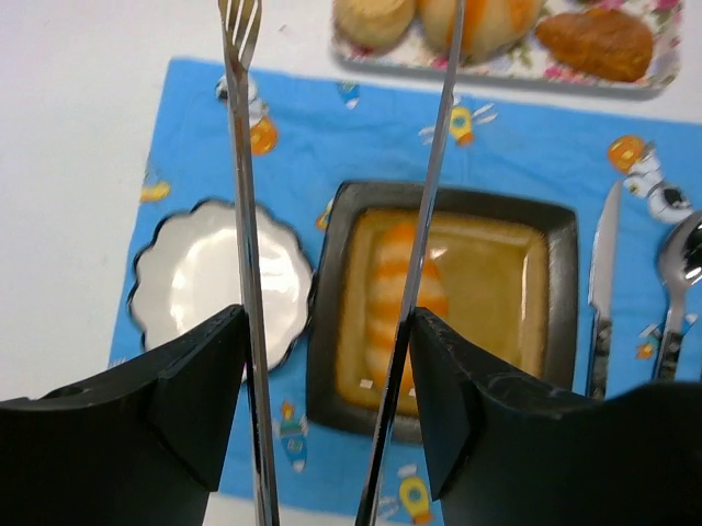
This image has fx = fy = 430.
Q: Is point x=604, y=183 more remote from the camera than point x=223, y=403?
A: Yes
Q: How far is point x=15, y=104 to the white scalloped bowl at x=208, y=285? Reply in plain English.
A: roughly 251 millimeters
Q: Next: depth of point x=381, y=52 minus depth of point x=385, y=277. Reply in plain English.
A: 58 millimeters more distance.
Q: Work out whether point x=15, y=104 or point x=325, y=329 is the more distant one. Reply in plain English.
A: That's point x=15, y=104.
